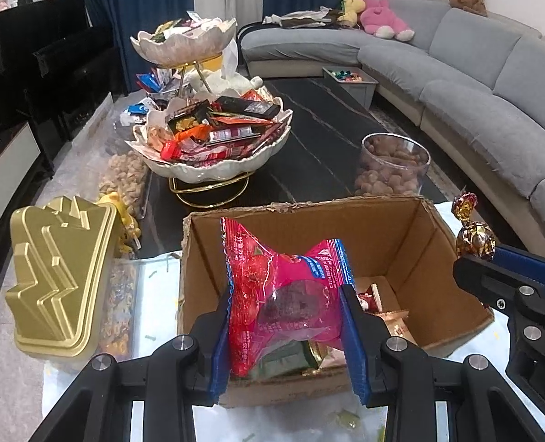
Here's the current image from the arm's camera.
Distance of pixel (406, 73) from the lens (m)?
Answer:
1.149 m
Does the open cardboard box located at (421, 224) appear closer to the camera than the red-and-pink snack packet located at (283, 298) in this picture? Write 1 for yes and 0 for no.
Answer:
0
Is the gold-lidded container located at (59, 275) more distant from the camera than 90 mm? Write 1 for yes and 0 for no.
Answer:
1
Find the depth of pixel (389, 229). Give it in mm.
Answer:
283 mm
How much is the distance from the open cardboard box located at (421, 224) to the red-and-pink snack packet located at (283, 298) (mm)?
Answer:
225 mm
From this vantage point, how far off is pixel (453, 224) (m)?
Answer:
0.416 m
